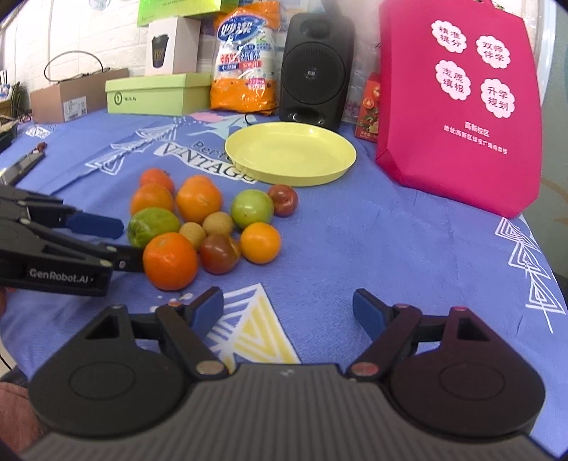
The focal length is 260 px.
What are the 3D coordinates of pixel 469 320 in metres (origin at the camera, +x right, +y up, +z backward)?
(0.064, -0.033, -0.072)

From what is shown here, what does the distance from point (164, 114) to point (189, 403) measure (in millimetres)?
585

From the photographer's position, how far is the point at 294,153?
0.38 m

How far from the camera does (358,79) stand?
0.50 meters

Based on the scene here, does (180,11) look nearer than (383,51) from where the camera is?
No

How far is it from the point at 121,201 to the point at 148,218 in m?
0.10

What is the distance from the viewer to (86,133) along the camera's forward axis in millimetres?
413

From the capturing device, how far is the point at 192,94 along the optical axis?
1.588 ft

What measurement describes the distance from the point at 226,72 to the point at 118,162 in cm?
30.7

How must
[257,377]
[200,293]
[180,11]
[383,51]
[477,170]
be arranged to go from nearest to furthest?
[257,377] < [200,293] < [477,170] < [383,51] < [180,11]

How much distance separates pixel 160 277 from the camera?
0.521 ft

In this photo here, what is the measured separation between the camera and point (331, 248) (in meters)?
0.23

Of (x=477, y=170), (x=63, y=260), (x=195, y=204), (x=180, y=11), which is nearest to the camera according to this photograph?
(x=63, y=260)

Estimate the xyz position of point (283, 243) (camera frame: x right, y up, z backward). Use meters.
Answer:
(-0.002, -0.014, -0.228)

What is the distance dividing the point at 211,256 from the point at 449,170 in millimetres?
328

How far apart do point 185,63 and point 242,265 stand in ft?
1.85

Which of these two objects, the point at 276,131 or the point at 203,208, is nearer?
the point at 203,208

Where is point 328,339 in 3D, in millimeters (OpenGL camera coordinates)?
(26, -70, -153)

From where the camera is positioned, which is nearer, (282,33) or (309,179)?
(309,179)

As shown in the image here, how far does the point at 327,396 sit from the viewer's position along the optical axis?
1.86 inches

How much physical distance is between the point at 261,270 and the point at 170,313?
117 millimetres

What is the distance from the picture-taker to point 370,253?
9.00 inches

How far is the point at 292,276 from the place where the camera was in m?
0.20
